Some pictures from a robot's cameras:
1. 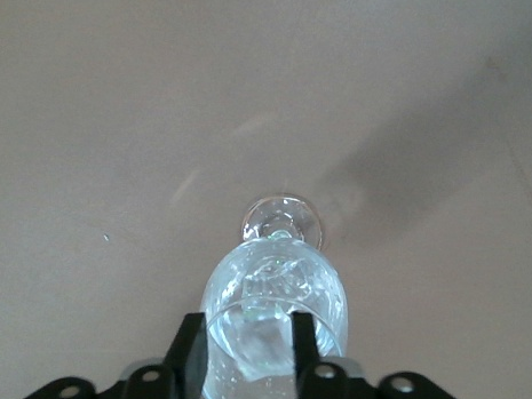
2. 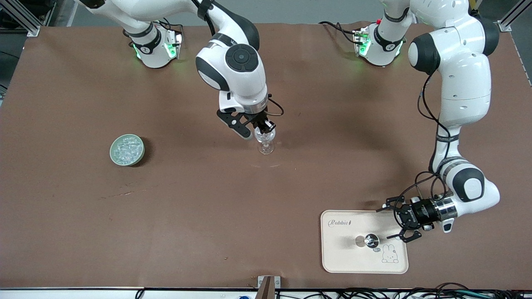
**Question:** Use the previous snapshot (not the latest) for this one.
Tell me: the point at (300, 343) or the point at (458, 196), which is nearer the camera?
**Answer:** point at (300, 343)

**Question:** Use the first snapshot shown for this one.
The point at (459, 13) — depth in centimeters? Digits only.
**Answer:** 33.4

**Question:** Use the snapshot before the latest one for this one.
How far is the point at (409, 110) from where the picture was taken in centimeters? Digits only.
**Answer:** 35.2

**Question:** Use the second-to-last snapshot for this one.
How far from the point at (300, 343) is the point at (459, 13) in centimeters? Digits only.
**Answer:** 30.8

